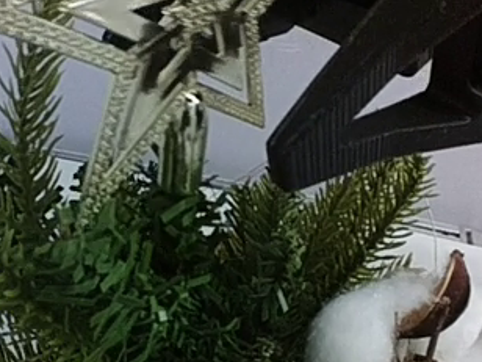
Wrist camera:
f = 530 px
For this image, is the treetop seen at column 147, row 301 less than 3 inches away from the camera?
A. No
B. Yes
A. No
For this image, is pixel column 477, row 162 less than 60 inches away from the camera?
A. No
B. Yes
B. Yes
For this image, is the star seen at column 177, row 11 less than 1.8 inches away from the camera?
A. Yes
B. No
B. No
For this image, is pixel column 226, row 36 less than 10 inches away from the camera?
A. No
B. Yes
B. Yes
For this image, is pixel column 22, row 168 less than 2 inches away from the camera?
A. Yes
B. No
B. No
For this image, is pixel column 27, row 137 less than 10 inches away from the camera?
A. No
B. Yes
B. Yes
